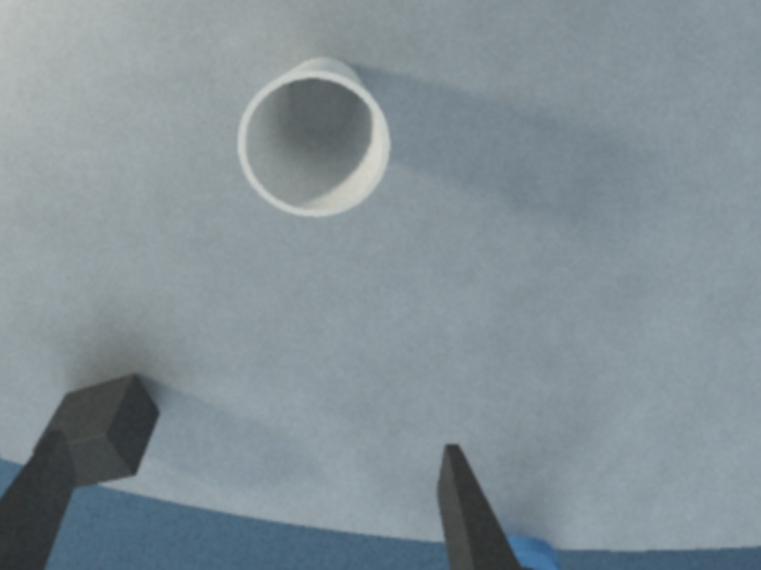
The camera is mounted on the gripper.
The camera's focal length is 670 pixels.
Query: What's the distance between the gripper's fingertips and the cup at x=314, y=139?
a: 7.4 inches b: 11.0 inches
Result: b
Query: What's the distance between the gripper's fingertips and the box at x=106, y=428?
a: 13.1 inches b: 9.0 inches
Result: a
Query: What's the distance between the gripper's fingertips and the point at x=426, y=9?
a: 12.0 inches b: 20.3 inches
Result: a
